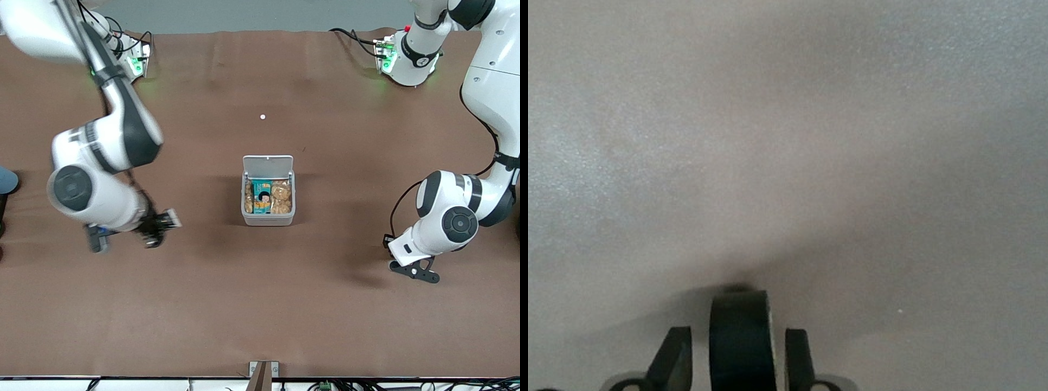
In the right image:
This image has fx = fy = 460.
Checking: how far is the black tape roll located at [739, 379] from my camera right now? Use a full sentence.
Looking through the camera, the black tape roll located at [739, 379] is about 12.6 centimeters away.
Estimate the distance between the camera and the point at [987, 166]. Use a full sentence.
In camera coordinates, the point at [987, 166] has a depth of 16.8 centimeters.
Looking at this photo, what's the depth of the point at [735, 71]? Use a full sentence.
The point at [735, 71] lies at roughly 15.8 centimeters from the camera.
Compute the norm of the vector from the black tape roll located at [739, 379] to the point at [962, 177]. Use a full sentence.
The 3D distance between the black tape roll located at [739, 379] and the point at [962, 177] comes to 10.5 centimeters.
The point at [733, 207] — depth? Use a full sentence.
The camera is separated from the point at [733, 207] by 16.6 centimeters.
